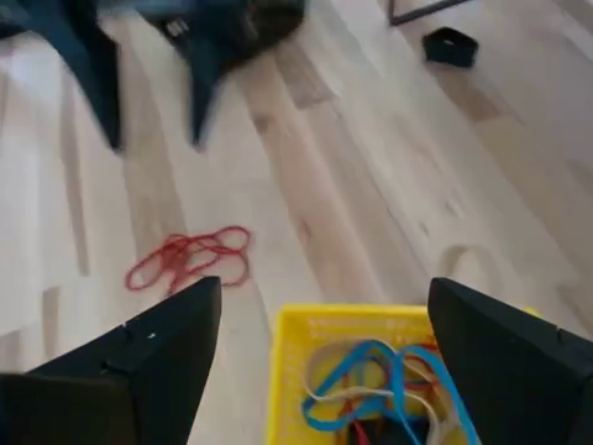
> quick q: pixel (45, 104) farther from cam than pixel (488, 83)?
Yes
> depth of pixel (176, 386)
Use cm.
7.5cm
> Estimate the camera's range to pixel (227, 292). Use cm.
31.5cm
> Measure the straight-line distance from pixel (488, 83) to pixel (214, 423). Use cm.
37.0cm
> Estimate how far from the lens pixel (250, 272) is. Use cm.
32.0cm
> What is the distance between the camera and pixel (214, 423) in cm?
27.2cm
